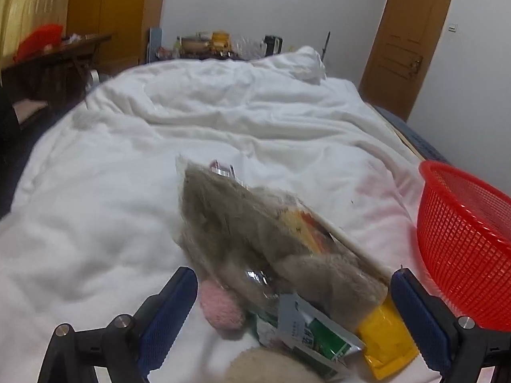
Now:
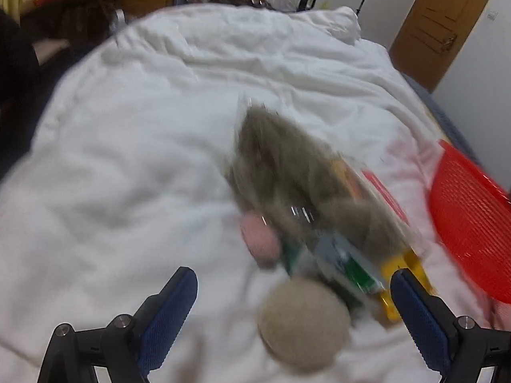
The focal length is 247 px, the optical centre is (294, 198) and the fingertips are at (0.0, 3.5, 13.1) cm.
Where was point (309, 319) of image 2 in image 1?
out of view
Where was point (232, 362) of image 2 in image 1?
out of view
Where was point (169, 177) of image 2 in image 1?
[120, 246]
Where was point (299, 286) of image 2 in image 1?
[258, 357]
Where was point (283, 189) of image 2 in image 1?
[236, 251]
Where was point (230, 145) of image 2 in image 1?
[177, 208]
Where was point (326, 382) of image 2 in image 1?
out of view
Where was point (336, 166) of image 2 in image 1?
[287, 221]
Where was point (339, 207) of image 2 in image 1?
[296, 265]
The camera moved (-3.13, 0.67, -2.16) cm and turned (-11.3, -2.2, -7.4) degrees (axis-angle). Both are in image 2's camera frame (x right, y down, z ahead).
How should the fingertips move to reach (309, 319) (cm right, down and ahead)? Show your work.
In image 1: out of view, so can't triangulate
Depth by eye ≈ 14.9 cm
Right of the camera ≈ 1.0 cm
Down from the camera ≈ 8.0 cm
From the fingertips = (right, down, depth) - fingertips = (1.0, 8.0, 14.9) - (0.0, 3.5, 13.1) = (1.0, 4.5, 1.8) cm
Between the fingers? no
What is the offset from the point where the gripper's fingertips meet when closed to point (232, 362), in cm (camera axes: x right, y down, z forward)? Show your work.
In image 1: out of view, so can't triangulate
Depth by eye ≈ 14.1 cm
Right of the camera ≈ -4.3 cm
Down from the camera ≈ 11.4 cm
From the fingertips = (right, down, depth) - fingertips = (-4.3, 11.4, 14.1) - (0.0, 3.5, 13.1) = (-4.3, 7.9, 1.0) cm
Between the fingers? no
